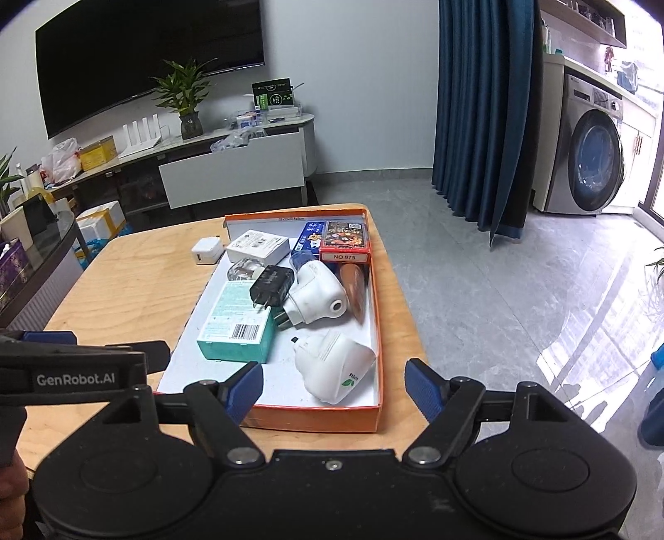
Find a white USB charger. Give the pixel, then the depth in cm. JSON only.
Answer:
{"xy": [206, 250], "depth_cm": 44.2}

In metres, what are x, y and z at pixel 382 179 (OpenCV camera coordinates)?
(0.292, -0.675, 1.753)

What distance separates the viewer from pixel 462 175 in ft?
4.10

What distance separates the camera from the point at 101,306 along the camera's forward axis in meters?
0.39

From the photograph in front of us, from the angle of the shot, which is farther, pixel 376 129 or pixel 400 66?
pixel 376 129

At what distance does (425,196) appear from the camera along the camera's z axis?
1.57 m

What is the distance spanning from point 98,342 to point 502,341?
3.055ft

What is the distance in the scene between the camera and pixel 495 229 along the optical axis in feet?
3.54

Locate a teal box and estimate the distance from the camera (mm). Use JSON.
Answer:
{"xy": [238, 320], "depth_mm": 309}

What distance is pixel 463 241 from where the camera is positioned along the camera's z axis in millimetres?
1207

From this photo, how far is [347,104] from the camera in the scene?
143.8 cm

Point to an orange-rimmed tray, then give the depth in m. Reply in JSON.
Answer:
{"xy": [315, 418], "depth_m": 0.223}

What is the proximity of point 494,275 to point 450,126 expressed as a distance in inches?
31.58

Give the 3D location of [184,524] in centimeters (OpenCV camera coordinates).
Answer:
(-2.5, 3.9, 3.6)

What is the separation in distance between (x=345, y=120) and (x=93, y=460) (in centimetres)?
176.0

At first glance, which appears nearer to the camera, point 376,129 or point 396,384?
point 396,384

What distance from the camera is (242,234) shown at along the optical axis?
1.613 feet

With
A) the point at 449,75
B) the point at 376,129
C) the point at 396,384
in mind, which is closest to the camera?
the point at 396,384

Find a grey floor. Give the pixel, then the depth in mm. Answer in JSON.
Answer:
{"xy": [498, 290], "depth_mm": 958}

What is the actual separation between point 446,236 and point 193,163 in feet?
3.61

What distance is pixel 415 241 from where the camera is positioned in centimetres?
121.7
